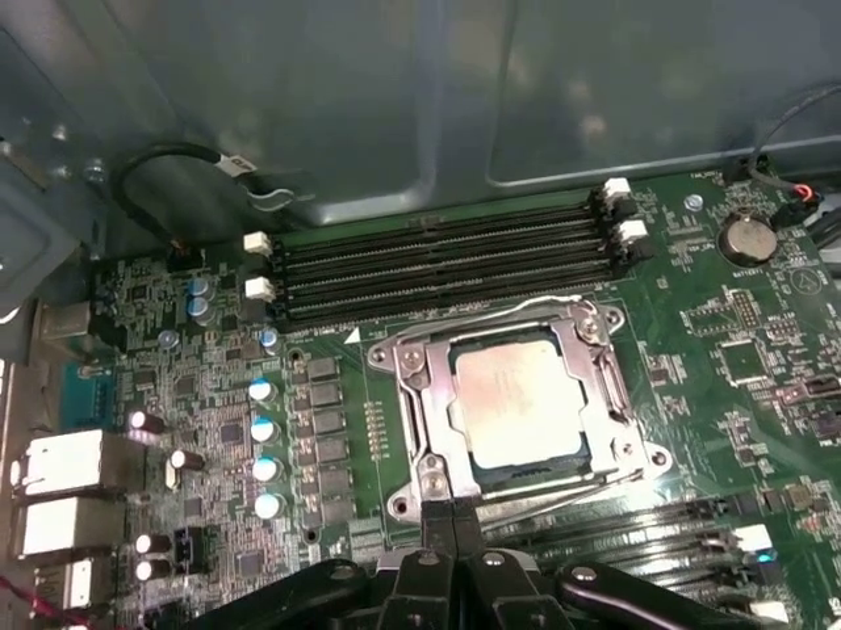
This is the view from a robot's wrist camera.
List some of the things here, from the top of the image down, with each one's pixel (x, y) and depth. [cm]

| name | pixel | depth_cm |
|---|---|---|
| black cable | [815, 96] | 19.8 |
| black cable | [117, 180] | 17.0 |
| black RAM slot | [427, 230] | 22.0 |
| black RAM slot | [386, 257] | 21.5 |
| black RAM slot | [476, 269] | 21.4 |
| black RAM slot | [498, 285] | 21.0 |
| cylindrical capacitor | [201, 286] | 20.7 |
| black RAM slot | [436, 297] | 20.9 |
| cylindrical capacitor | [199, 309] | 20.3 |
| cylindrical capacitor | [268, 337] | 19.8 |
| cylindrical capacitor | [262, 390] | 19.1 |
| cylindrical capacitor | [138, 420] | 18.3 |
| cylindrical capacitor | [263, 429] | 18.5 |
| green motherboard | [283, 441] | 19.1 |
| cylindrical capacitor | [180, 460] | 17.8 |
| cylindrical capacitor | [266, 469] | 18.0 |
| cylindrical capacitor | [268, 505] | 17.5 |
| cylindrical capacitor | [146, 544] | 16.8 |
| cylindrical capacitor | [158, 568] | 16.6 |

